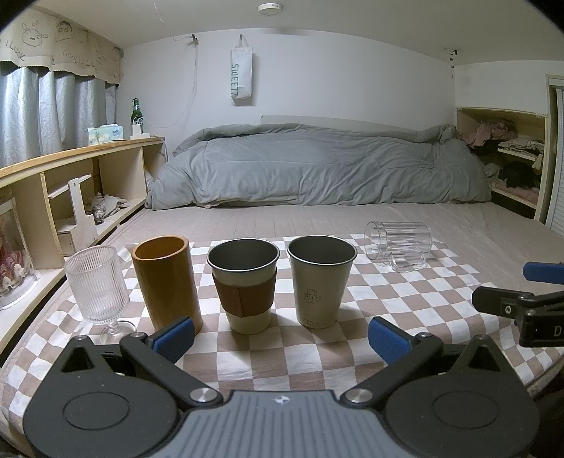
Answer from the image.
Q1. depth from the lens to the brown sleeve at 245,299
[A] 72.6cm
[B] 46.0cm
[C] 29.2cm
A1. C

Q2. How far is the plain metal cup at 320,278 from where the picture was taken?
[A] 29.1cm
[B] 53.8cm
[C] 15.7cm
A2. A

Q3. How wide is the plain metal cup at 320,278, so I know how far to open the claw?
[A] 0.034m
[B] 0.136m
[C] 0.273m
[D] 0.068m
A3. D

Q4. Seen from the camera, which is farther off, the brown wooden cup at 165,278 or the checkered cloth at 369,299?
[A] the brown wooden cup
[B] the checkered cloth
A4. B

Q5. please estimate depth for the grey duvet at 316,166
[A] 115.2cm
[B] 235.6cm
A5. A

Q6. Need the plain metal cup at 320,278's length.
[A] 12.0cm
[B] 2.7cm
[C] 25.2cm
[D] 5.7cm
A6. A

